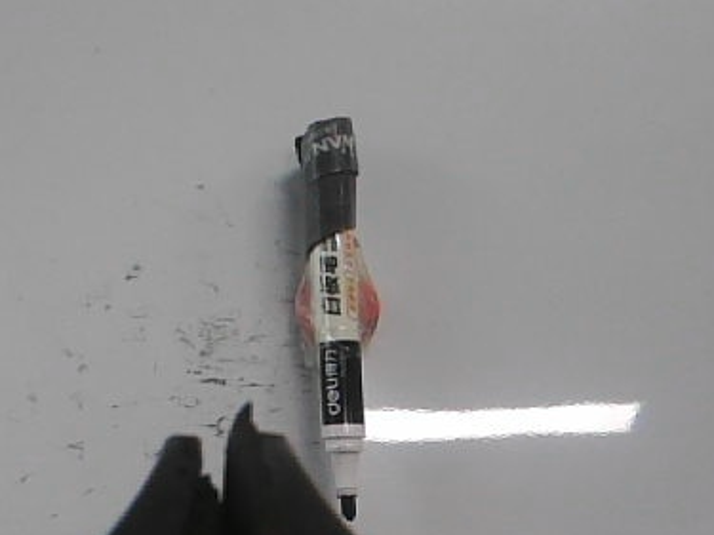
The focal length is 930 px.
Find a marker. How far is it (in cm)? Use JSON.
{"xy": [336, 297], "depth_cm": 31.5}
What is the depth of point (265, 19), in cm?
36.4
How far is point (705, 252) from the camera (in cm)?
34.1
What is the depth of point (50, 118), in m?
0.358
